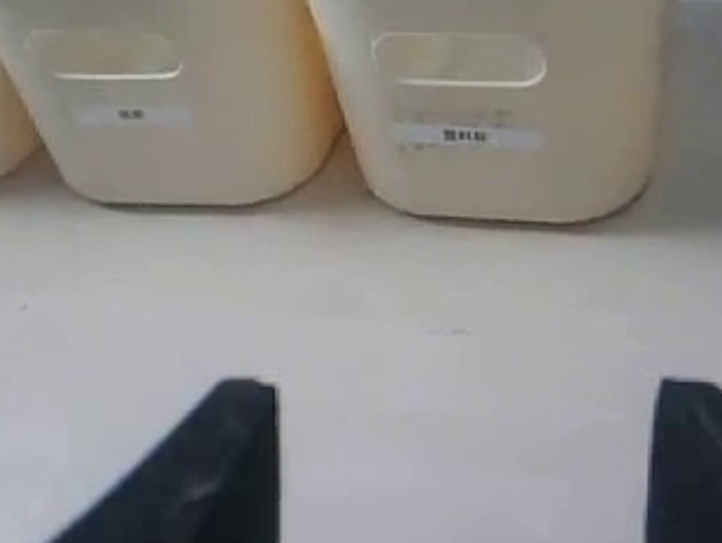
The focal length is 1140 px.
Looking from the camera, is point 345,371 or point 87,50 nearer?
point 345,371

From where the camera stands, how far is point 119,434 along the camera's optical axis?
20.59 inches

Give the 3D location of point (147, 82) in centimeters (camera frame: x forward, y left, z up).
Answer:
(56.7, 10.3, 9.2)

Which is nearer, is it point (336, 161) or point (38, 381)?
point (38, 381)

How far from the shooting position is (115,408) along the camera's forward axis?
21.03 inches

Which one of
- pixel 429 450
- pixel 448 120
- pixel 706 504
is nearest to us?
pixel 706 504

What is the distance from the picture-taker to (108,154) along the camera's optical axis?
61.4cm

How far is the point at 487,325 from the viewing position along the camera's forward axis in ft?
1.721

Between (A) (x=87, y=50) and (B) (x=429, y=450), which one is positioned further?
(A) (x=87, y=50)

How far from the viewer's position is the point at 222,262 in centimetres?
59.4

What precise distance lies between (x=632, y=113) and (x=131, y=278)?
26.4 centimetres

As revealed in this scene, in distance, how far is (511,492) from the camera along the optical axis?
1.498ft

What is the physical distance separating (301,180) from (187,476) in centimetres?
53.2

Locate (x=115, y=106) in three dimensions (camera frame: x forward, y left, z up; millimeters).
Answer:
(586, 123, 83)

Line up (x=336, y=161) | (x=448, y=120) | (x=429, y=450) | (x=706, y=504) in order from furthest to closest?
1. (x=336, y=161)
2. (x=448, y=120)
3. (x=429, y=450)
4. (x=706, y=504)

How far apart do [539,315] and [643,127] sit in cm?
10.5

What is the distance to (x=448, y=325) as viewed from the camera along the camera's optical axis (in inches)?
20.84

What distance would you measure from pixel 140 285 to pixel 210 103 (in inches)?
3.88

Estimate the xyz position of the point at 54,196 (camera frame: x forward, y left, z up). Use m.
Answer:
(0.666, 0.171, 0.043)

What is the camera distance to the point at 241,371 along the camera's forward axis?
0.535 metres

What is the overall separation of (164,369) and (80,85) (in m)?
0.149

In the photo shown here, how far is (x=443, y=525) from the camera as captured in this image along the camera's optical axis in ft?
1.485

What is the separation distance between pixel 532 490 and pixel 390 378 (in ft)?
0.288
